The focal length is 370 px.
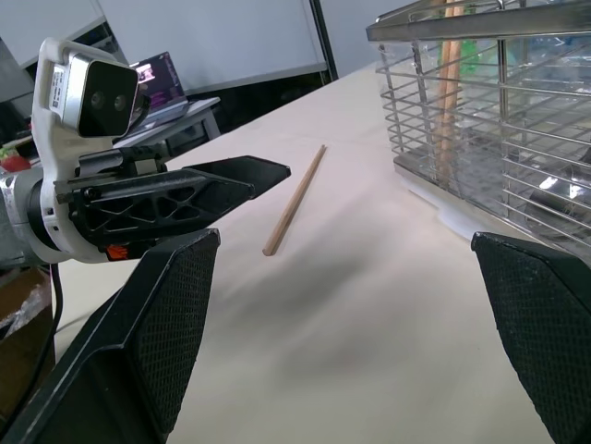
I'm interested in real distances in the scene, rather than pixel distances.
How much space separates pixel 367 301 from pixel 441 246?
0.069m

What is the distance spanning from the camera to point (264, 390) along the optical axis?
19.9 centimetres

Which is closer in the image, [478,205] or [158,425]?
[158,425]

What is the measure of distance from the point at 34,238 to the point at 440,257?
251 mm

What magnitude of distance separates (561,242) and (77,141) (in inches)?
10.30

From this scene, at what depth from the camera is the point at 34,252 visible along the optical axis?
0.684ft

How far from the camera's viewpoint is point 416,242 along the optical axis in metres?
0.269

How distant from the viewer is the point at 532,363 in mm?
75

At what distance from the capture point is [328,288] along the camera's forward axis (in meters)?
0.258

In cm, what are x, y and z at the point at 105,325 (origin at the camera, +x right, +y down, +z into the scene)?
(-3.1, 1.7, 6.0)

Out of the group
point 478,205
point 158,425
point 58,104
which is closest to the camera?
point 158,425

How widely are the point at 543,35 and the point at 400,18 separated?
137mm

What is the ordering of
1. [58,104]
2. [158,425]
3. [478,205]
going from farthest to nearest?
[478,205]
[58,104]
[158,425]

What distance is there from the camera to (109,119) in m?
0.196

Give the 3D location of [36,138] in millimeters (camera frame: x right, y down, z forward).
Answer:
(-131, -43, 184)

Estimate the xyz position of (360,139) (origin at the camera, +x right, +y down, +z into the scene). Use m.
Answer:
(0.090, -0.109, 0.484)

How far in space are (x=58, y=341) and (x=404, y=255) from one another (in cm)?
29.1

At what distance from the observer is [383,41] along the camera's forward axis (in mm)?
260

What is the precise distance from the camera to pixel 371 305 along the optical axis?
229 mm

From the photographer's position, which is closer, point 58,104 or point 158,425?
point 158,425

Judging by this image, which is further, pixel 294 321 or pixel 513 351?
pixel 294 321

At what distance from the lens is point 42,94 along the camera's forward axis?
179mm
